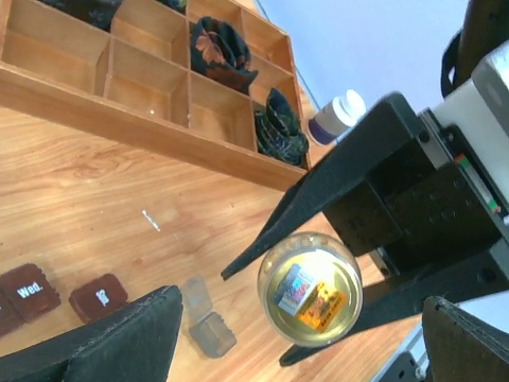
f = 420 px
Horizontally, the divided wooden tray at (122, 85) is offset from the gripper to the left.
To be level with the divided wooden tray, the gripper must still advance 14 in.
